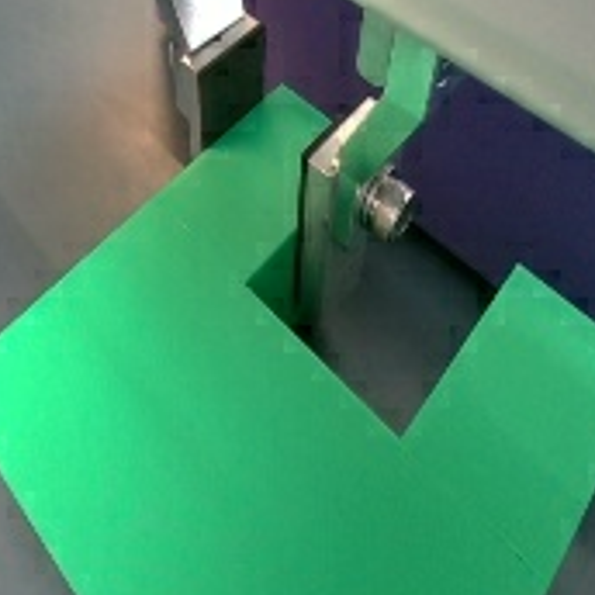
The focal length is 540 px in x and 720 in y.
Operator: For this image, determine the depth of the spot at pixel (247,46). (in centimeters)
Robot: 14.2cm.
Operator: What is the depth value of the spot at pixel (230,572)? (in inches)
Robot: 3.7in.
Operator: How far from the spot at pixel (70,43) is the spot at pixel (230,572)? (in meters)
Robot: 0.196m.
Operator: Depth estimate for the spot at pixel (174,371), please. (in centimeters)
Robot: 11.3cm.
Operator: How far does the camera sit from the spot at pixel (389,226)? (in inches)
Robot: 4.7in.
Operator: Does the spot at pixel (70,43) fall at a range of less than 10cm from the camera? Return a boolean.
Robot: False
